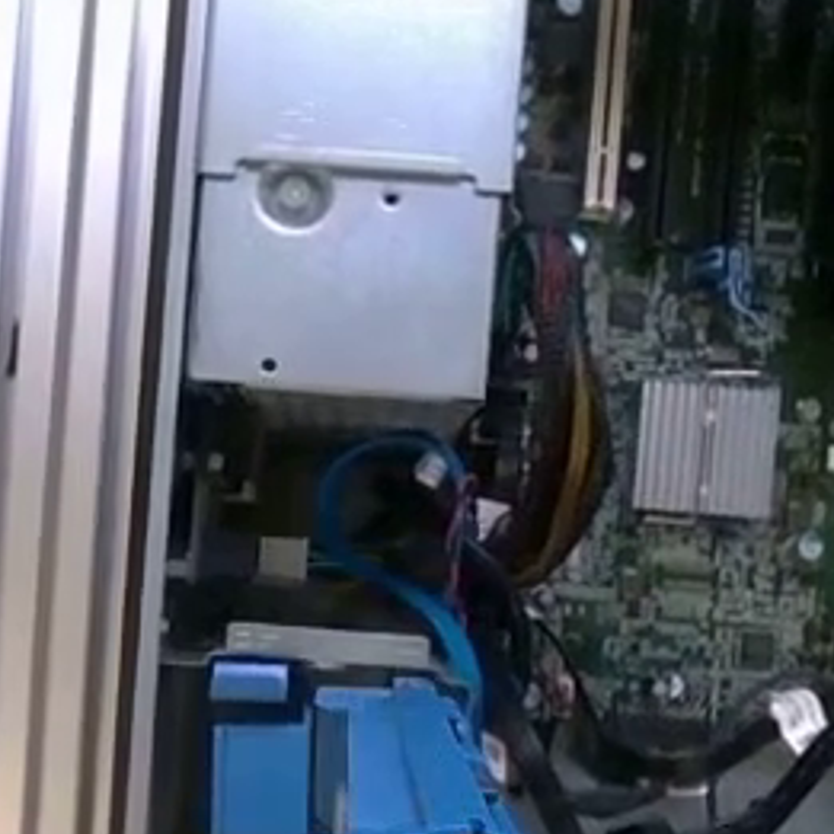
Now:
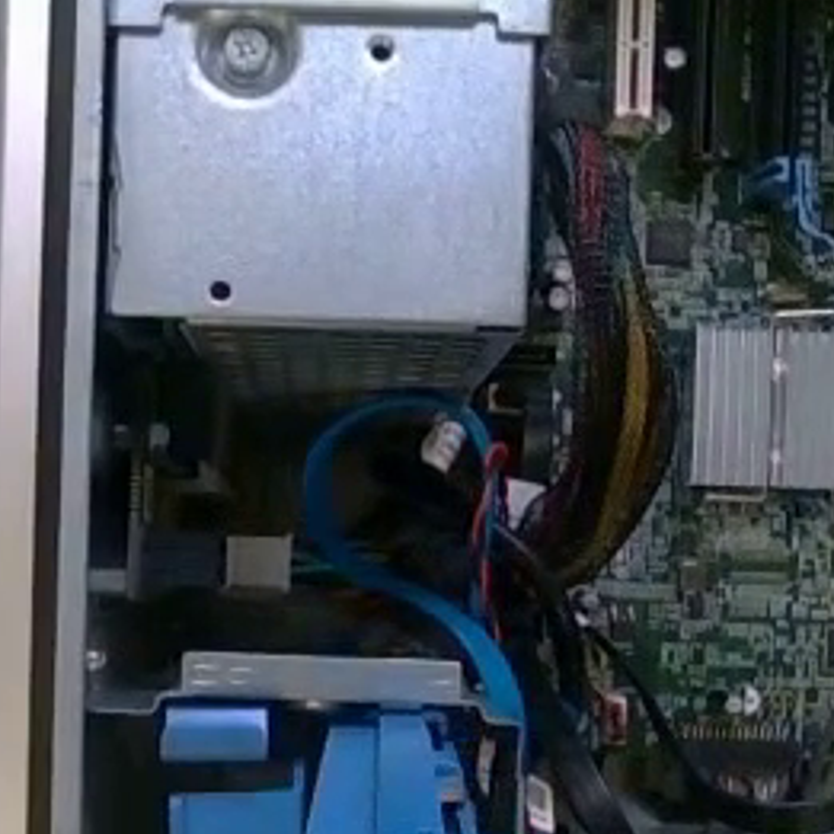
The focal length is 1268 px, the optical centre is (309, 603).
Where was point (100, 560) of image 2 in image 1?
[172, 554]
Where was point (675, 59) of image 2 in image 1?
[637, 162]
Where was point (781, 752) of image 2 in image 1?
[697, 729]
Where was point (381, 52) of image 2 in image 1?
[391, 199]
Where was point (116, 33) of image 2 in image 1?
[202, 178]
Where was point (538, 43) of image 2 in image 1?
[503, 195]
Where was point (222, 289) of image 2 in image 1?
[270, 364]
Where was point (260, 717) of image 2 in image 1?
[282, 671]
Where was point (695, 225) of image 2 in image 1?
[648, 296]
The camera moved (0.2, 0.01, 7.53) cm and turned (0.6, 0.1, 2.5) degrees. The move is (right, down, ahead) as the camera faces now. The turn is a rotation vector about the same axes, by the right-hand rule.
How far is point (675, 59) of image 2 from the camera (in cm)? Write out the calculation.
In image 1: (637, 162)
Lens distortion: small
With the camera's turn undone = (637, 162) rotated by (-0.6, -0.1, -2.5) degrees = (614, 163)
Parallax in y = 163 - 59 = 104 px
Pixels from centre = 163 - 603 = -440 px
Depth = (focal length * move down - pixels from centre * move ahead) / parallax = (1268 * 0.01 - (-440) * 7.53) / 104 = (12.68 - (-3313.2)) / 104 = 3325.88 / 104 = 32.0 cm
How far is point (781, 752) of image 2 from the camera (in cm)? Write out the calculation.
In image 1: (697, 729)
Lens distortion: small
With the camera's turn undone = (697, 729) rotated by (-0.6, -0.1, -2.5) degrees = (700, 725)
Parallax in x = 700 - 781 = -81 px
Pixels from centre = 700 - 309 = 391 px
Depth = (focal length * move right - pixels from centre * move ahead) / parallax = (1268 * 0.2 - 391 * 7.53) / (-81) = (253.6 - 2944.23) / (-81) = -2690.63 / (-81) = 33.2 cm
